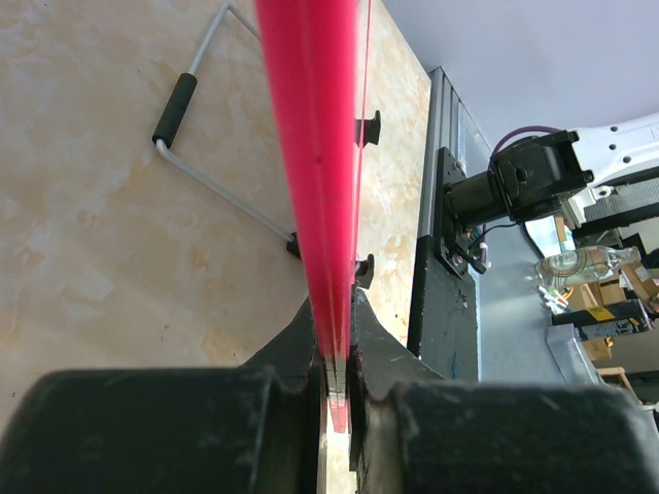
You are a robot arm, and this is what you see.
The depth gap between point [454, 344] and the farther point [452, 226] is 7.0 cm.
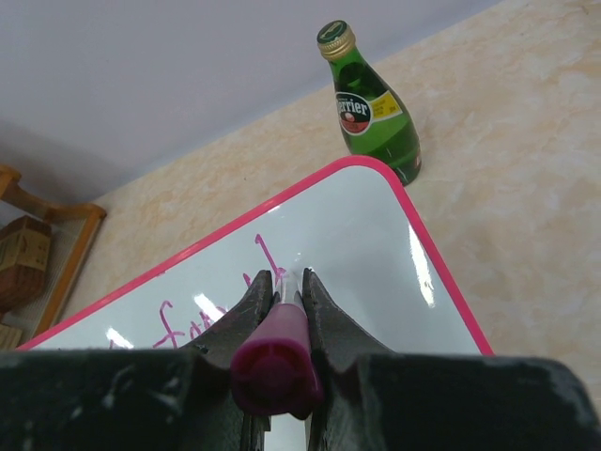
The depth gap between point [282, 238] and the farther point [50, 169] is 46.9 cm.
